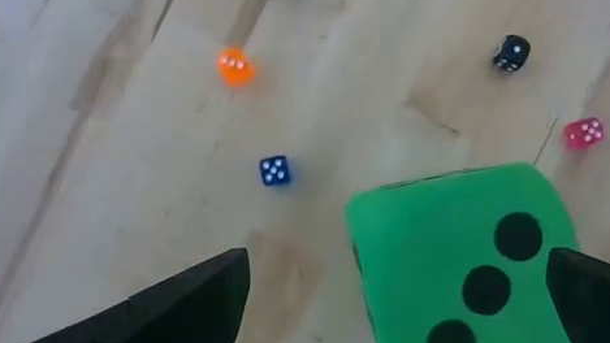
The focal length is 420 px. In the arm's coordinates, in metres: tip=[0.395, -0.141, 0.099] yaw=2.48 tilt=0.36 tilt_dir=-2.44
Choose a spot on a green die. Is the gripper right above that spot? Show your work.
Green die: at (464, 276)
Going straight down, the gripper lands at: (385, 245)
Error right in the picture ~ 0.027 m
Error up in the picture ~ -0.011 m
Picture right, in the arm's axes = (cos(yaw), sin(yaw)) = (cos(2.48), sin(2.48)) = (-0.789, 0.614)
Picture up, in the arm's axes = (-sin(yaw), cos(yaw)) = (-0.614, -0.789)
Move = error right * picture right + error up * picture up = 0.027 * (-0.789, 0.614) + (-0.011) * (-0.614, -0.789) = (-0.015, 0.025) m
Target = tip + move = (0.395, -0.141) + (-0.015, 0.025) = (0.380, -0.116) m
Distance to move = sqrt((-0.015)**2 + 0.025**2) = 0.029 m
Lined up (within 0.02 m)? 0.029 >= 0.02, so no
